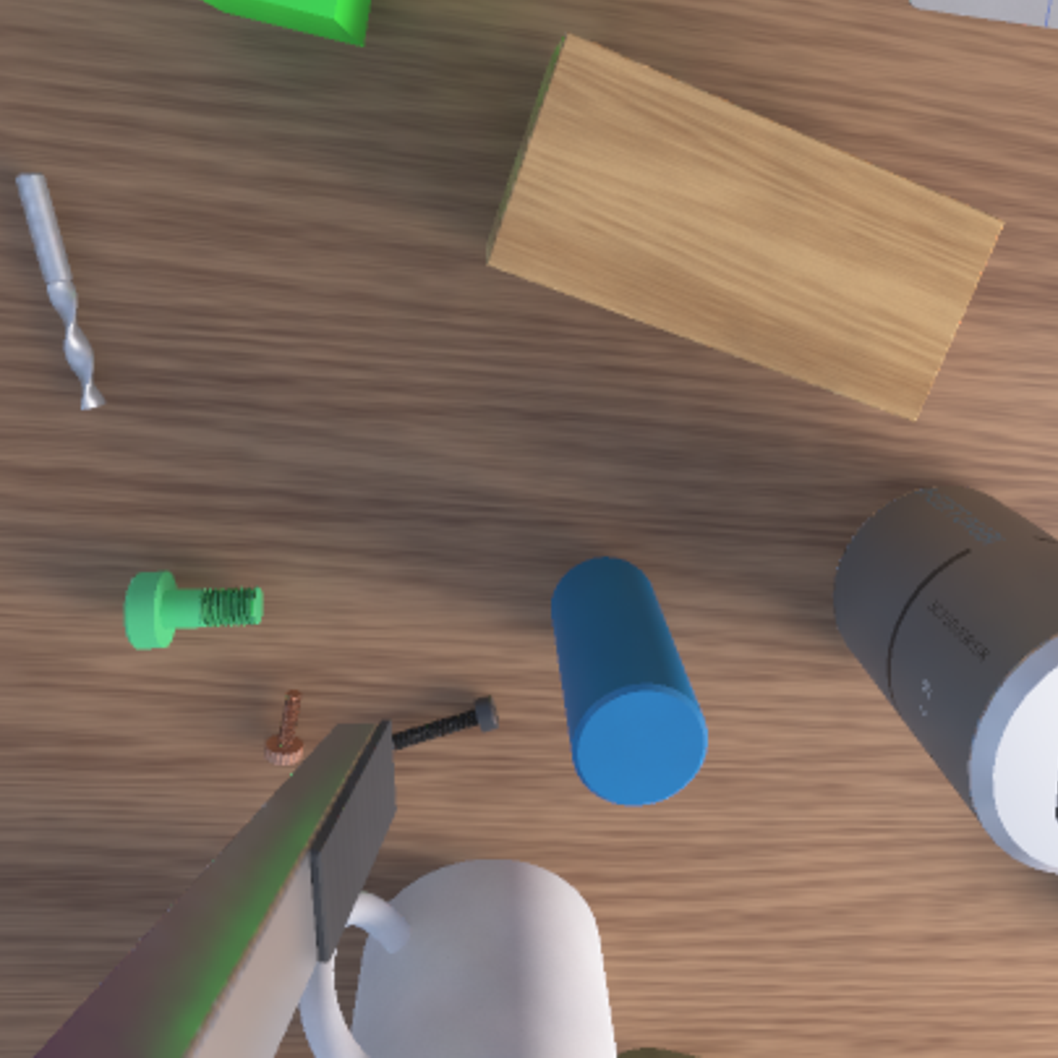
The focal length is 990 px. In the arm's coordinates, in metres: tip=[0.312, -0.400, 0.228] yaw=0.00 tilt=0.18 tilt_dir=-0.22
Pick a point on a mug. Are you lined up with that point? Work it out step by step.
Mug: pixel (471, 973)
Where the gripper would land: (601, 455)
Gap right in the picture ≈ -0.047 m
Gap up in the picture ≈ -0.147 m
Picture right, in the arm's axes = (cos(yaw), sin(yaw)) = (cos(0.00), sin(0.00)) = (1.000, 0.000)
Picture up, in the arm's axes = (-sin(yaw), cos(yaw)) = (0.000, 1.000)
Move = gap right · picture right + gap up · picture up = -0.047 · (1.000, 0.000) + (-0.147) · (0.000, 1.000) = (-0.047, -0.147) m
Target = tip + move = (0.312, -0.400) + (-0.047, -0.147) = (0.265, -0.547) m
Length of the move = √((-0.047)² + (-0.147)²) = 0.154 m
Lined up (within 0.02 m)? 0.154 ≥ 0.02, so no
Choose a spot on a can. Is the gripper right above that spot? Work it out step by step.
Can: pixel (1025, 662)
Where the gripper would land: (601, 455)
Gap right in the picture ≈ 0.090 m
Gap up in the picture ≈ -0.024 m
Picture right, in the arm's axes = (cos(yaw), sin(yaw)) = (cos(0.00), sin(0.00)) = (1.000, 0.000)
Picture up, in the arm's axes = (-sin(yaw), cos(yaw)) = (0.000, 1.000)
Move = gap right · picture right + gap up · picture up = 0.090 · (1.000, 0.000) + (-0.024) · (0.000, 1.000) = (0.090, -0.024) m
Target = tip + move = (0.312, -0.400) + (0.090, -0.024) = (0.402, -0.424) m
Length of the move = √(0.090² + (-0.024)²) = 0.093 m
Lined up (within 0.02 m)? 0.093 ≥ 0.02, so no
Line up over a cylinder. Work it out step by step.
Cylinder: pixel (625, 685)
Where the gripper would land: (601, 455)
Gap right in the picture ≈ -0.004 m
Gap up in the picture ≈ -0.035 m
Picture right, in the arm's axes = (cos(yaw), sin(yaw)) = (cos(0.00), sin(0.00)) = (1.000, 0.000)
Picture up, in the arm's axes = (-sin(yaw), cos(yaw)) = (0.000, 1.000)
Move = gap right · picture right + gap up · picture up = -0.004 · (1.000, 0.000) + (-0.035) · (0.000, 1.000) = (-0.004, -0.035) m
Target = tip + move = (0.312, -0.400) + (-0.004, -0.035) = (0.308, -0.435) m
Length of the move = √((-0.004)² + (-0.035)²) = 0.035 m
Lined up before moving (within 0.02 m)? 0.035 ≥ 0.02, so no
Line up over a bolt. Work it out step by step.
Bolt: pixel (450, 724)
Where the gripper would land: (601, 455)
Gap right in the picture ≈ -0.052 m
Gap up in the picture ≈ -0.088 m
Picture right, in the arm's axes = (cos(yaw), sin(yaw)) = (cos(0.00), sin(0.00)) = (1.000, 0.000)
Picture up, in the arm's axes = (-sin(yaw), cos(yaw)) = (0.000, 1.000)
Move = gap right · picture right + gap up · picture up = -0.052 · (1.000, 0.000) + (-0.088) · (0.000, 1.000) = (-0.052, -0.088) m
Target = tip + move = (0.312, -0.400) + (-0.052, -0.088) = (0.260, -0.488) m
Length of the move = √((-0.052)² + (-0.088)²) = 0.102 m
Lined up before moving (within 0.02 m)? 0.102 ≥ 0.02, so no
